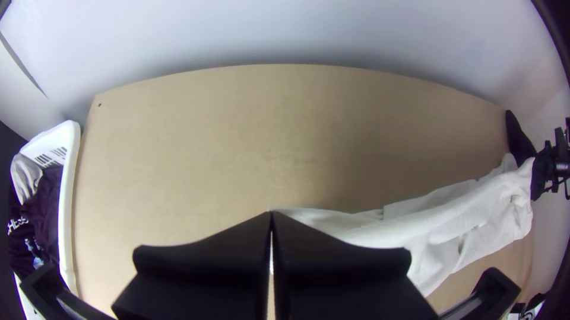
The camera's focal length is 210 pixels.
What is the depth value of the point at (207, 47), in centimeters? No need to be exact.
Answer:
33
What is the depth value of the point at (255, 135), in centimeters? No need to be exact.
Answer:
22
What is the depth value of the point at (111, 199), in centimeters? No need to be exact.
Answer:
19
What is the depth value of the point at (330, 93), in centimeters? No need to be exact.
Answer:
25
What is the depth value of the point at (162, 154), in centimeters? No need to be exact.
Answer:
21
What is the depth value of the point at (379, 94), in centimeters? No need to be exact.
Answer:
25
